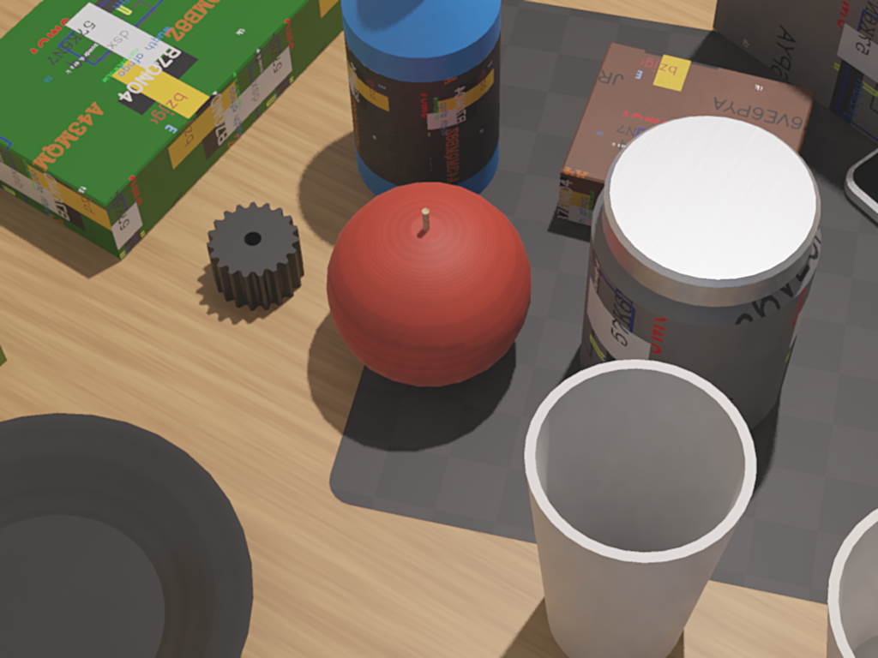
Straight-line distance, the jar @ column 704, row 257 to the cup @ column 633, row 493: 8 centimetres.
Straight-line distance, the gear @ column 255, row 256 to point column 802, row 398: 21 centimetres.
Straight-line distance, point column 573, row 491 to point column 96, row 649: 17 centimetres.
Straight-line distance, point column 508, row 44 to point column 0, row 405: 27 centimetres.
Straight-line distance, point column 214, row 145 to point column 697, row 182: 23 centimetres.
